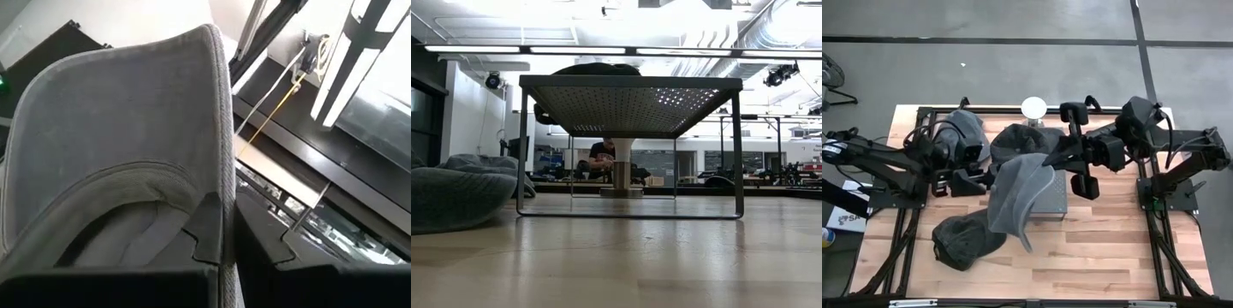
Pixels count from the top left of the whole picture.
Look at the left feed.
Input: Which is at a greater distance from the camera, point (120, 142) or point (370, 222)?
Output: point (370, 222)
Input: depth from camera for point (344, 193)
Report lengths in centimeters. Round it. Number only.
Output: 369
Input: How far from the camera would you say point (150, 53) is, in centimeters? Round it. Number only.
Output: 15
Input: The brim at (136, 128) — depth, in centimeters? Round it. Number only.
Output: 16
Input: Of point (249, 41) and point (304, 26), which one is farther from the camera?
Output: point (304, 26)
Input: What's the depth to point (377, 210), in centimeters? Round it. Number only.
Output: 347
